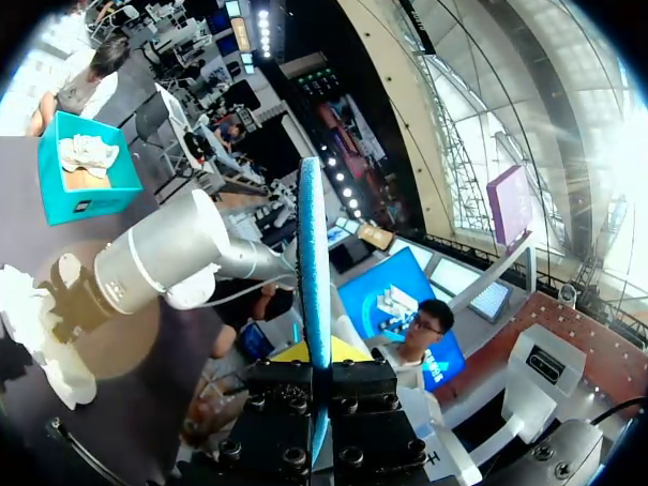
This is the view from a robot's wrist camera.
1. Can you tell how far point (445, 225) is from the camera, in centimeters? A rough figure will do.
580 cm
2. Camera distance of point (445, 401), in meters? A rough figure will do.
1.52 m
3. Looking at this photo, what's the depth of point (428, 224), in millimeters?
6037 mm
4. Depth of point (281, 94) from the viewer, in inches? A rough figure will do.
235 in
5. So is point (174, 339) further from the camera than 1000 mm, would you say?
nope
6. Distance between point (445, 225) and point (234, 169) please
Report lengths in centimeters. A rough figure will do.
552 cm
